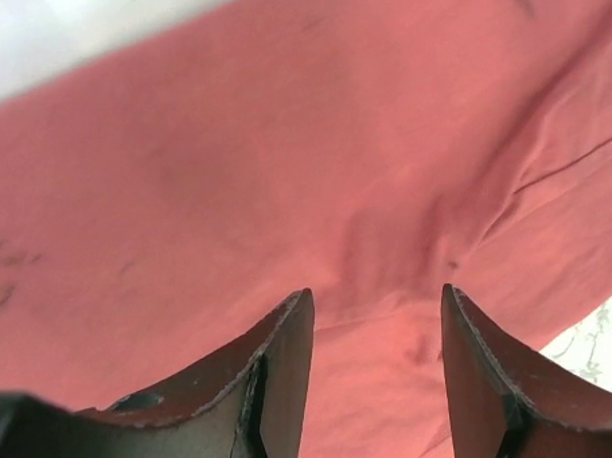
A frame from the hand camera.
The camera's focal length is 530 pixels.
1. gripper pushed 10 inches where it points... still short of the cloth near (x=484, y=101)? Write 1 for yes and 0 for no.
0
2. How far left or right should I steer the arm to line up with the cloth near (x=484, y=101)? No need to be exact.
right: 2 inches
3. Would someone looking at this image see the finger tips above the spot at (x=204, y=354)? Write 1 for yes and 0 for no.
1
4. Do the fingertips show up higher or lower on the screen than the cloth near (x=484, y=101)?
lower
